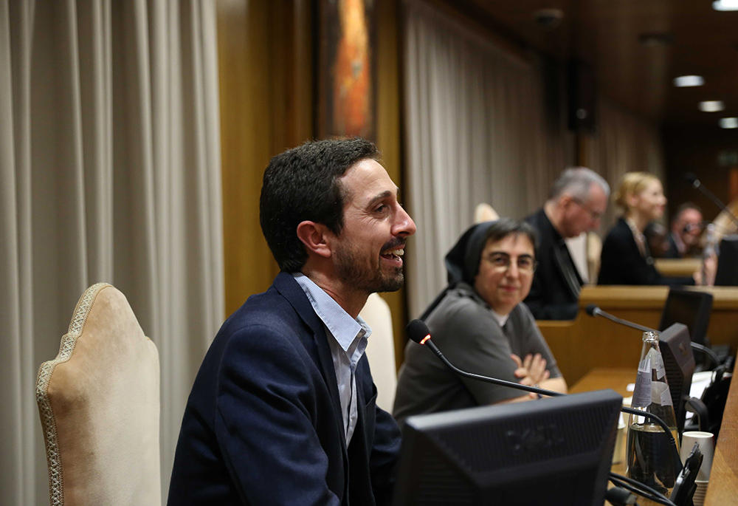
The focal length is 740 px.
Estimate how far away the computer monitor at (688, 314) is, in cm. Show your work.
Opposite edges: (704, 292), (692, 340)
Actual span ≈ 16.3 cm
Span in pixels = sqrt((704 - 692)^2 + (340 - 292)^2) = 49 px
Depth = focal length * actual span / span in pixels = 740 * 16.3 / 49 = 246.2 cm
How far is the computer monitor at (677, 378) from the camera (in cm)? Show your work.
Opposite edges: (660, 333), (681, 432)
Actual span ≈ 22.3 cm
Span in pixels = sqrt((681 - 660)^2 + (432 - 333)^2) = 101 px
Depth = focal length * actual span / span in pixels = 740 * 22.3 / 101 = 163.4 cm
